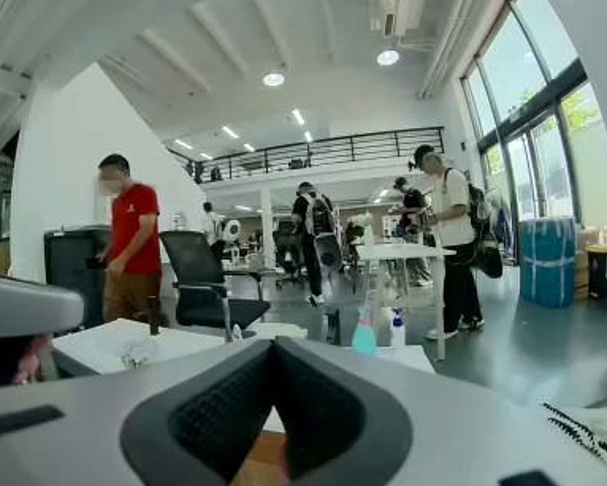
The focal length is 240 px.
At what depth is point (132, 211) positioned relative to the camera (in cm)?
132.2

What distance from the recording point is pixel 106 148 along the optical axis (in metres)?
2.56

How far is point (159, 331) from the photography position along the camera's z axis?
95.4 centimetres

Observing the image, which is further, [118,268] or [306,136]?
[306,136]

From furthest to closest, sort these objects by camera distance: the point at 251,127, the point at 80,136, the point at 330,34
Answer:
the point at 251,127
the point at 330,34
the point at 80,136

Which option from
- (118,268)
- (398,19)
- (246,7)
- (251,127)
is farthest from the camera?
(251,127)

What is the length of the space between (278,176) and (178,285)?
5.43m

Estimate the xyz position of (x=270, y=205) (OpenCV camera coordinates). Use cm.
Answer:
(-89.6, -103.0, 634.7)

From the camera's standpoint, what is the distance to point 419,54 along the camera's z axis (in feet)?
15.26

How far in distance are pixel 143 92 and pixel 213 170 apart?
3.42 metres

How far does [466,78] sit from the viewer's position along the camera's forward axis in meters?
4.26

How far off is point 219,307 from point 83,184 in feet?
8.64

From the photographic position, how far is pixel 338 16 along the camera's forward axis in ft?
12.81

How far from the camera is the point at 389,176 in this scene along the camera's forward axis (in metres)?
5.76

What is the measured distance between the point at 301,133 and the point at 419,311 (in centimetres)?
572.8

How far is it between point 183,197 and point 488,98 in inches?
252.78

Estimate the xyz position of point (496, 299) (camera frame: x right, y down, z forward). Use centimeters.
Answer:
(221.2, 67.6, 234.8)

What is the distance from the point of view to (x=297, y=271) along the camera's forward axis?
413.5 centimetres

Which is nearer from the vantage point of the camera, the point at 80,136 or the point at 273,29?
the point at 80,136

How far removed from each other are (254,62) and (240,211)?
4350mm

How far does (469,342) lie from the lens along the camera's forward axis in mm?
1595

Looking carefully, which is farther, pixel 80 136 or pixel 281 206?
pixel 281 206

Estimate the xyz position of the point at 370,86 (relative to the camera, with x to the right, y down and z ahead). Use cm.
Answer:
(185.4, -415.2, 556.8)
